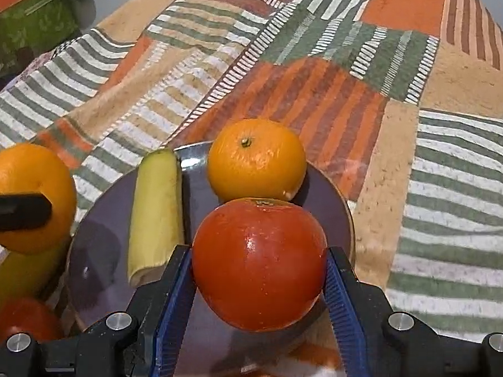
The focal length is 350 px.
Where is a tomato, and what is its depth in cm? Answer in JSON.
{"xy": [258, 254], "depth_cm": 9.4}
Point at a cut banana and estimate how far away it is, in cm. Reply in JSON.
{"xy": [156, 219], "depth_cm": 20.7}
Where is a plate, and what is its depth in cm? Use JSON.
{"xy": [218, 350], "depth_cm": 16.4}
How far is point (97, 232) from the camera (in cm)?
23.5
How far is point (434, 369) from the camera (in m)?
0.06
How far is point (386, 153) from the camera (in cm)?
26.3
